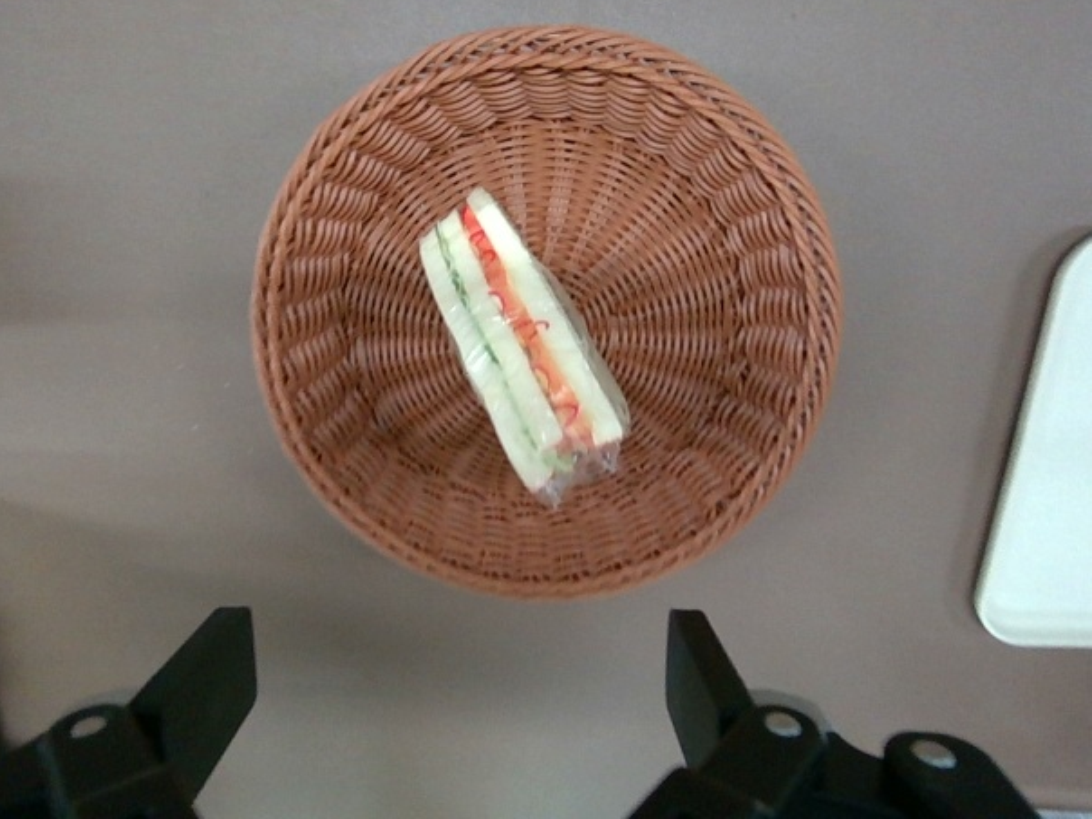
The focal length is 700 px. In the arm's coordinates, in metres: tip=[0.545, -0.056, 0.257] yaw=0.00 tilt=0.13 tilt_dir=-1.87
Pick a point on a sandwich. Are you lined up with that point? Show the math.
Sandwich: pixel (519, 346)
Going straight down, the gripper lands at: (501, 418)
Offset right in the image ≈ 0.007 m
Offset up in the image ≈ 0.028 m
Image right, in the arm's axes = (cos(yaw), sin(yaw)) = (cos(0.00), sin(0.00)) = (1.000, 0.000)
Image up, in the arm's axes = (-sin(yaw), cos(yaw)) = (0.000, 1.000)
Move = offset right × image right + offset up × image up = 0.007 × (1.000, 0.000) + 0.028 × (0.000, 1.000) = (0.007, 0.028) m
Target = tip + move = (0.545, -0.056) + (0.007, 0.028) = (0.552, -0.028) m
Distance to move = √(0.007² + 0.028²) = 0.029 m
Lined up (within 0.02 m)? 0.029 ≥ 0.02, so no
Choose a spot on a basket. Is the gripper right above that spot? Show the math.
Basket: pixel (731, 277)
Going straight down, the gripper lands at: (501, 418)
Offset right in the image ≈ 0.119 m
Offset up in the image ≈ 0.048 m
Image right, in the arm's axes = (cos(yaw), sin(yaw)) = (cos(0.00), sin(0.00)) = (1.000, 0.000)
Image up, in the arm's axes = (-sin(yaw), cos(yaw)) = (0.000, 1.000)
Move = offset right × image right + offset up × image up = 0.119 × (1.000, 0.000) + 0.048 × (0.000, 1.000) = (0.119, 0.048) m
Target = tip + move = (0.545, -0.056) + (0.119, 0.048) = (0.664, -0.008) m
Distance to move = √(0.119² + 0.048²) = 0.128 m
Lined up (within 0.02 m)? 0.128 ≥ 0.02, so no
